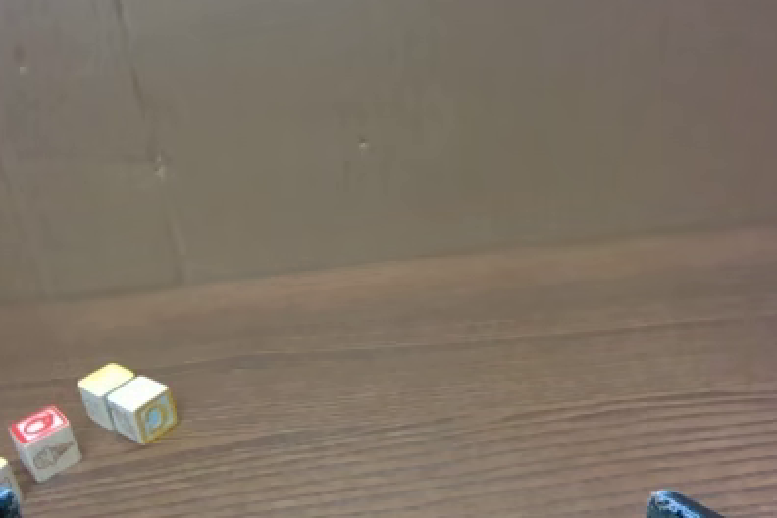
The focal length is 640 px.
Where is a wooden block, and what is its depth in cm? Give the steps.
Position in the image: (44, 438)
Edges: (31, 415), (60, 471)
Size in pixels = √((60 − 31)² + (471 − 415)²) = 63 px
Physical size ≈ 4.0 cm
Depth = focal length × physical size ÷ size in pixels = 640 × 4.0 ÷ 63 = 40.6 cm
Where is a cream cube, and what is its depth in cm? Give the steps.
Position in the image: (144, 411)
Edges: (117, 427), (170, 390)
Size in pixels = √((170 − 117)² + (427 − 390)²) = 65 px
Physical size ≈ 4.2 cm
Depth = focal length × physical size ÷ size in pixels = 640 × 4.2 ÷ 65 = 41.4 cm
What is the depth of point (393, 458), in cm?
37.6
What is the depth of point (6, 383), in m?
0.51
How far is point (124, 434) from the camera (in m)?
0.43
